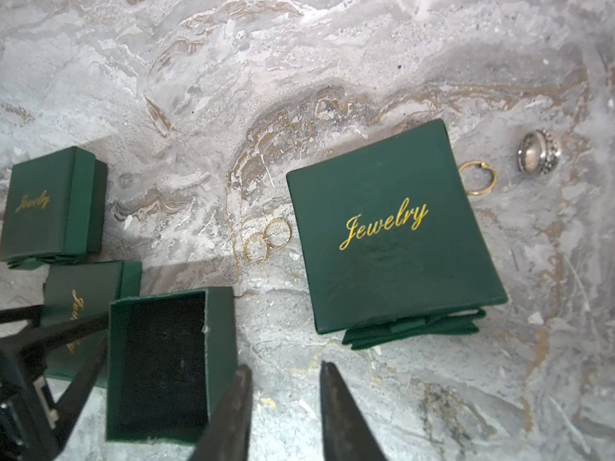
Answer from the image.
Operator: I wonder if the lettered box at column 392, row 231 is further away from the camera than the surface at column 414, row 60.
Robot: no
Operator: Please tell me the depth of the surface at column 401, row 287 as seen from the camera.
Robot: 136 mm
Operator: Estimate the distance between the camera and the surface at column 467, row 154.
Robot: 171 mm
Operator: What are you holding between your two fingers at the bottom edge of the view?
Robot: Nothing.
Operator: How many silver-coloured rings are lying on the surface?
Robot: One.
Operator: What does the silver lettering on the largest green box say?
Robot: It says "Jewelry", but in gold lettering.
